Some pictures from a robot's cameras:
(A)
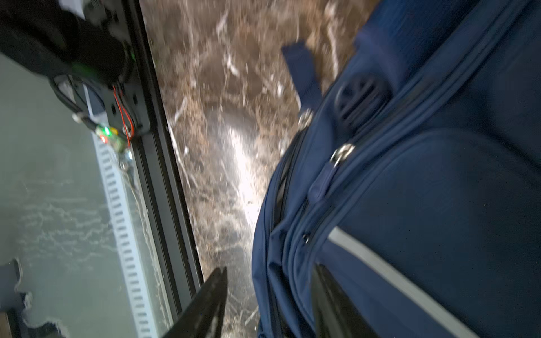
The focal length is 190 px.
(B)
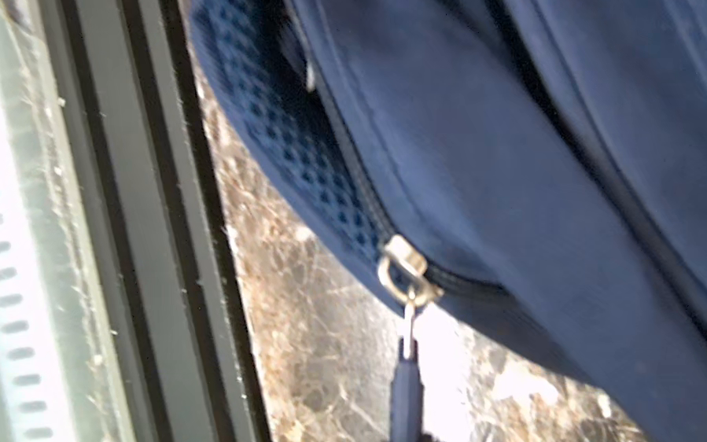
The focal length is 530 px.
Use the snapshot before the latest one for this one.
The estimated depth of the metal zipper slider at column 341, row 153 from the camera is 13.2 centimetres.
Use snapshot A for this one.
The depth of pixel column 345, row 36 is 20.4 centimetres.
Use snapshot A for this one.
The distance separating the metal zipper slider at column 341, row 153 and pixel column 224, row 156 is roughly 15.5 centimetres.
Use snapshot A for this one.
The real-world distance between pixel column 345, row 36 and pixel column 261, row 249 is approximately 22.4 centimetres.
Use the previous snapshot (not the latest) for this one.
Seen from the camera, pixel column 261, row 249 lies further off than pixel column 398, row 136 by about 6.2 centimetres.
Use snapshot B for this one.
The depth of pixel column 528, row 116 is 9.1 centimetres.
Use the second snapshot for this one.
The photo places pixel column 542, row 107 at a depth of 9.3 centimetres.
